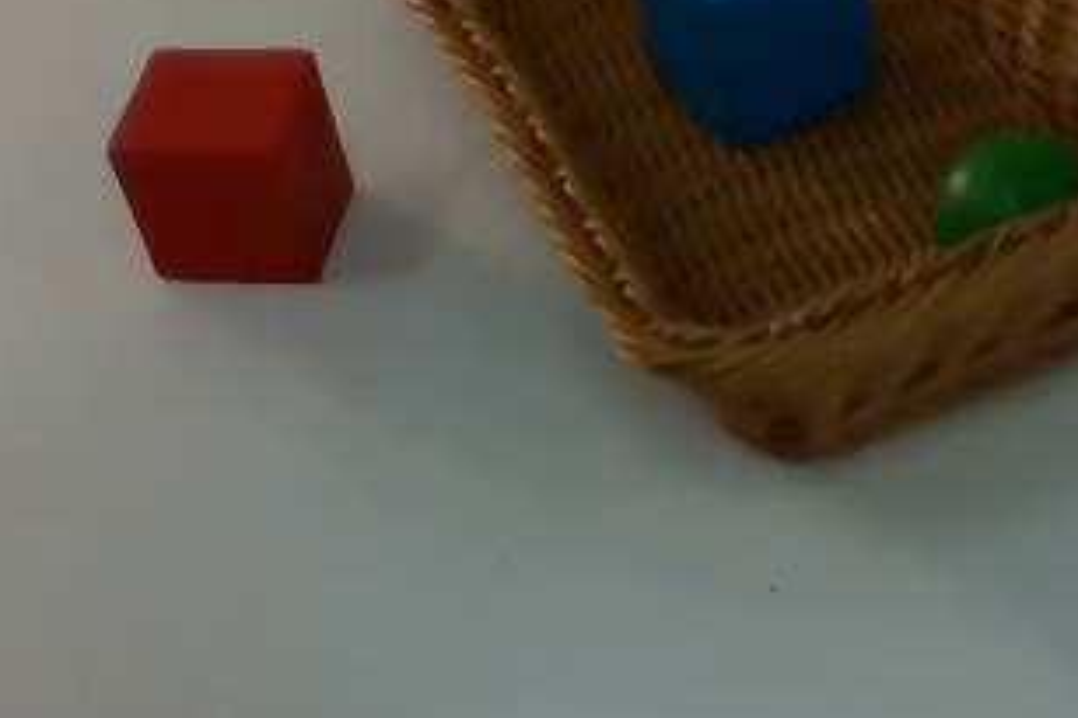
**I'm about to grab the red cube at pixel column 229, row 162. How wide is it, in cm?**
6.9 cm, roughly.

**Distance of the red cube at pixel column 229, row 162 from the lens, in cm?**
59.2 cm, roughly.

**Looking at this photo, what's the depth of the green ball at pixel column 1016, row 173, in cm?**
It's roughly 54.6 cm from the lens.

